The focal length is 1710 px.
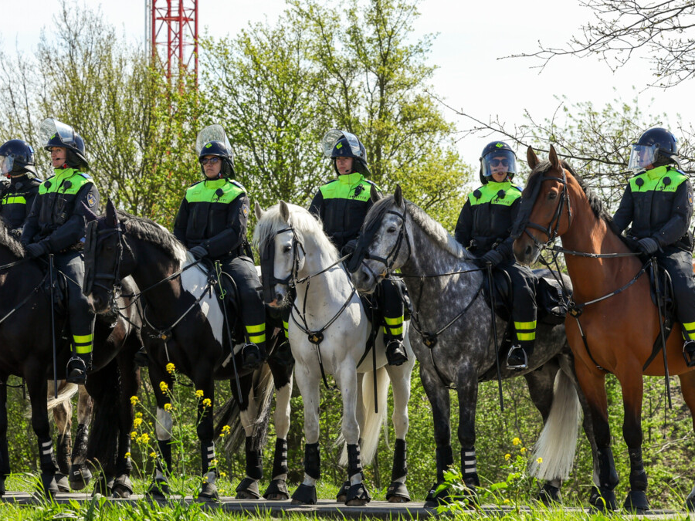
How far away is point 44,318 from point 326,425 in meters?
27.1

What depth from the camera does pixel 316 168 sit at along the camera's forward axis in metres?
42.4

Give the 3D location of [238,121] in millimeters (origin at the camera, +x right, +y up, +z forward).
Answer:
(-2766, 3519, 43270)

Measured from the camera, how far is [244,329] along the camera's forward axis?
1714 centimetres

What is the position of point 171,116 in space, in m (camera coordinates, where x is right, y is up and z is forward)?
(-4.58, 3.76, 44.52)

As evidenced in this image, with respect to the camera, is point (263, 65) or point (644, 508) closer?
point (644, 508)

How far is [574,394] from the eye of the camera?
1778 centimetres

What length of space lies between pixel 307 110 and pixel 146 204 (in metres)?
4.79

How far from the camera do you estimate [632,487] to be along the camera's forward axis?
44.8 ft

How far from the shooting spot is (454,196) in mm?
44057

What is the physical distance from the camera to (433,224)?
1563cm

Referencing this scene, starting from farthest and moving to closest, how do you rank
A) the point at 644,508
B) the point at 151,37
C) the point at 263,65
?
1. the point at 151,37
2. the point at 263,65
3. the point at 644,508

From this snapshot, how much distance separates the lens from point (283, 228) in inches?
587

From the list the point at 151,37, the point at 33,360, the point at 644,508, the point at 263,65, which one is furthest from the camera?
the point at 151,37

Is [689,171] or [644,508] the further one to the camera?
[689,171]

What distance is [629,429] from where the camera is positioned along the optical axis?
45.2ft

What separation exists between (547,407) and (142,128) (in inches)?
1130

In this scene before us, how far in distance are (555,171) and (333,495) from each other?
589 centimetres

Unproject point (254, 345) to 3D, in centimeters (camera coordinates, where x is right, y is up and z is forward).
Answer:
(-90, -82, 1647)

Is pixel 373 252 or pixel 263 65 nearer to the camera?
pixel 373 252

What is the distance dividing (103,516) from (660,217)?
5.84 meters

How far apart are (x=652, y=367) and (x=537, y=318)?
1.62 m

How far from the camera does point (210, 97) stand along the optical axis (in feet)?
146
